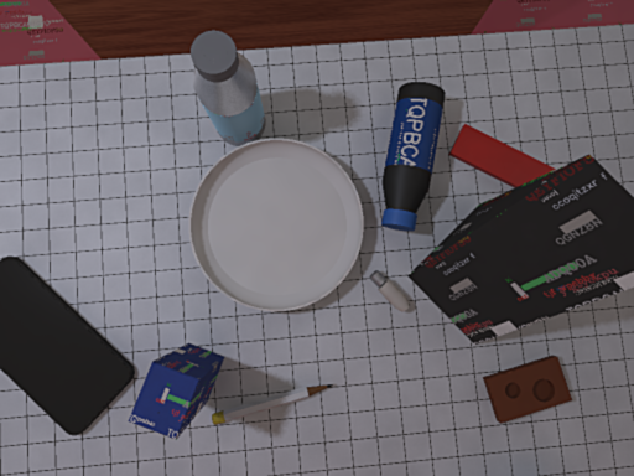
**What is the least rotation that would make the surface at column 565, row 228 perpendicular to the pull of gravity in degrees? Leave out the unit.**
60

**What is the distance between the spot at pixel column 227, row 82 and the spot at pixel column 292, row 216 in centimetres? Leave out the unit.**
14.1

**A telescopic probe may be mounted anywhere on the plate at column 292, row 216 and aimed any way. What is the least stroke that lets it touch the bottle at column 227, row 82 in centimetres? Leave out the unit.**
0.5

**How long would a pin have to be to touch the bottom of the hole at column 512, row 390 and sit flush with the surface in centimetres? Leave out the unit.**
0.7

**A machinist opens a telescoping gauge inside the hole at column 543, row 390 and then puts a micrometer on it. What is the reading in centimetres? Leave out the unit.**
2.0

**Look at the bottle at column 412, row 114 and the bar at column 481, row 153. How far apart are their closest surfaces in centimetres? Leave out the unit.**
2.1

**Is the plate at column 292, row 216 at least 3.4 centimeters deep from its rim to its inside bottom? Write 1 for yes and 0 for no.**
0

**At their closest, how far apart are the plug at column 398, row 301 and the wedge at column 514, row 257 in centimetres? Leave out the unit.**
1.7

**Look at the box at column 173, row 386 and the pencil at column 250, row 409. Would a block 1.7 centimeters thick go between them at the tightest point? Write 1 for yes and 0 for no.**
0

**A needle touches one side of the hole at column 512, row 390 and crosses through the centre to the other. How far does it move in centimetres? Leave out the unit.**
1.4

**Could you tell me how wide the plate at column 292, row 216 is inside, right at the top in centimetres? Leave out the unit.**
15.1

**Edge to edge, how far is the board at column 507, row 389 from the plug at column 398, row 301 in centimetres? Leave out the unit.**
9.4

